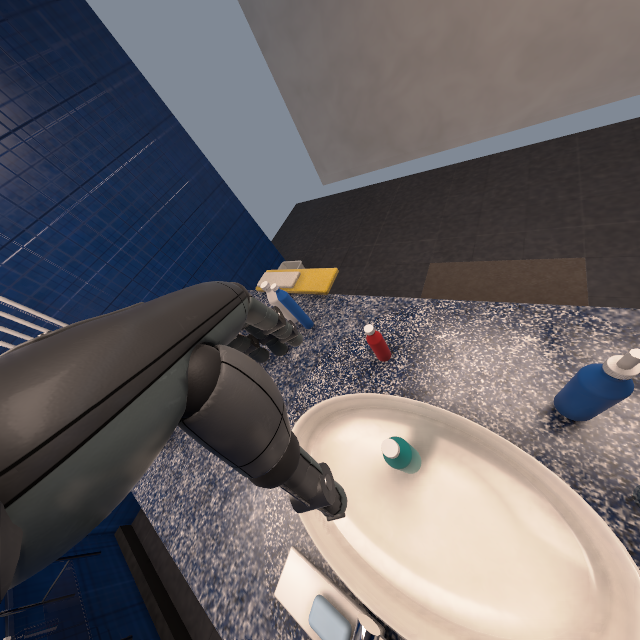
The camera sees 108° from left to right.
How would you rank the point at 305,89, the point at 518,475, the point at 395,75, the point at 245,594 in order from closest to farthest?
the point at 518,475
the point at 245,594
the point at 395,75
the point at 305,89

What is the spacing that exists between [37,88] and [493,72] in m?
3.470

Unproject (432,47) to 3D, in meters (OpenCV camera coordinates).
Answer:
(1.055, -2.555, 2.171)

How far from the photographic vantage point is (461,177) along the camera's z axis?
7.877 ft

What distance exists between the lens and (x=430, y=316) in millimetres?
782

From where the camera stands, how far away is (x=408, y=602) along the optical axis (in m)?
0.440

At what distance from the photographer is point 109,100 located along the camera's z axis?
1553mm

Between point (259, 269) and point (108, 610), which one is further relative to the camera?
point (259, 269)

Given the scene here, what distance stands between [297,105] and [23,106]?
2.721 m

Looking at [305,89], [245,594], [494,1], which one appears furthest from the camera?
[305,89]

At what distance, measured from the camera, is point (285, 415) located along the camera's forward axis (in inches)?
4.02

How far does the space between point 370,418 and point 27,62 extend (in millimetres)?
2528

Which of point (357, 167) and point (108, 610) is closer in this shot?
point (108, 610)

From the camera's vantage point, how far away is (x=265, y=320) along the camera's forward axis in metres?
0.170

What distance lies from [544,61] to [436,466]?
338.6cm

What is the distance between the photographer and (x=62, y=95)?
139.0 centimetres

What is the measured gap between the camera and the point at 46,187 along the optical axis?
137.8cm

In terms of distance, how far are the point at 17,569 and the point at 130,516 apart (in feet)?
9.393

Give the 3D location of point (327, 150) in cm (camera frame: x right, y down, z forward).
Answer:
(10.8, -245.1, 334.8)

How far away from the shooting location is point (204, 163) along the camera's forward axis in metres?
2.081

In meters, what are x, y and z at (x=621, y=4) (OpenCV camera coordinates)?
(2.169, -2.270, 1.666)

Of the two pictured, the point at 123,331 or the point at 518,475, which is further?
the point at 518,475

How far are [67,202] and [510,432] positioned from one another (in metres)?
2.434
